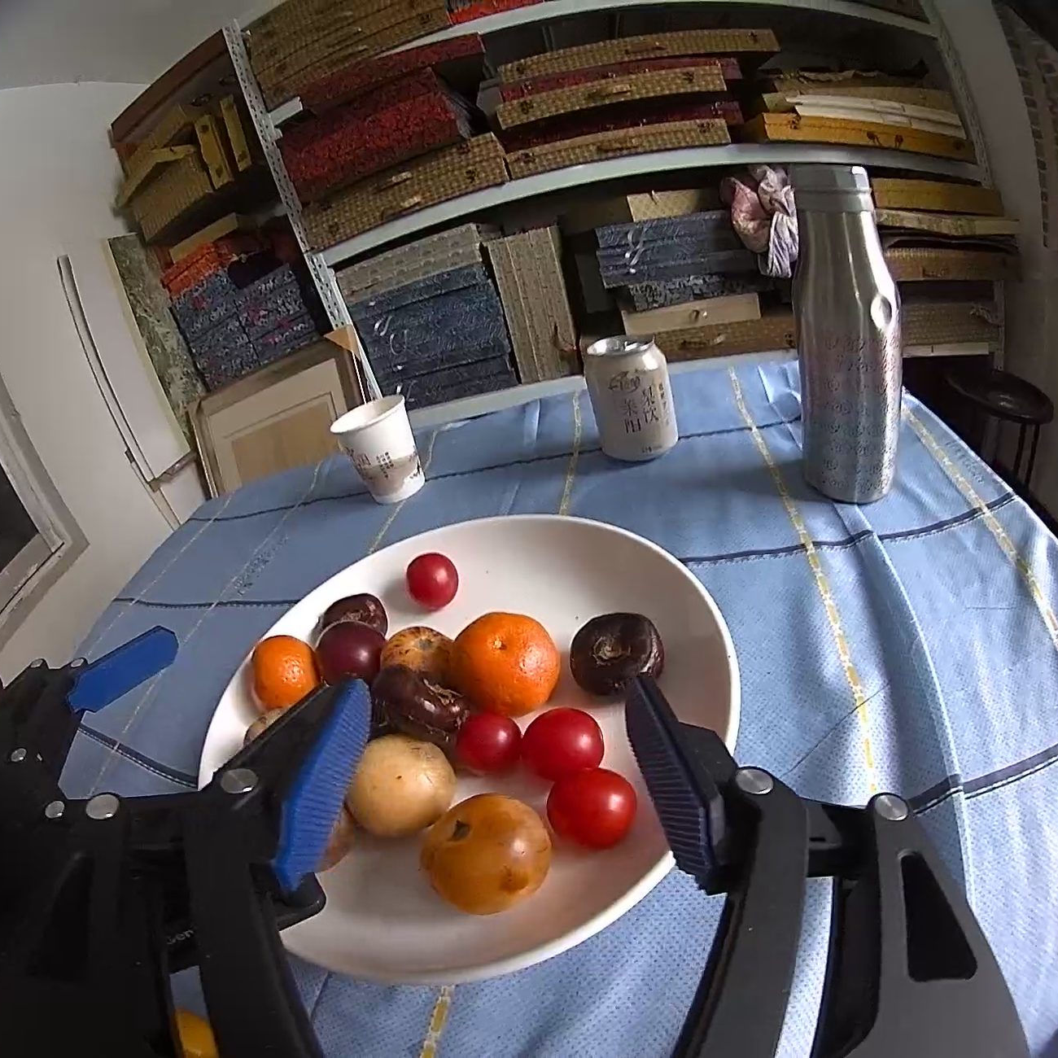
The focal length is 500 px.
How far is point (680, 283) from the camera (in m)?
1.003
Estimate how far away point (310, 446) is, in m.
1.304
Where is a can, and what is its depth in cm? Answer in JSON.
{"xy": [625, 373], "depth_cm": 33.8}
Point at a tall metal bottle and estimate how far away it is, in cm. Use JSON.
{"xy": [846, 295], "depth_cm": 20.1}
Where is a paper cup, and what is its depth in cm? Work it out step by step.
Location: (376, 439)
Endpoints: (352, 462), (414, 441)
Span in the image = √((414 − 352)² + (462 − 441)²) = 65 px
Actual span ≈ 5.8 cm
Distance from the camera = focal length × actual span ÷ span in the image = 500 × 5.8 ÷ 65 = 44.6 cm
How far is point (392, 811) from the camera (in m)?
0.167
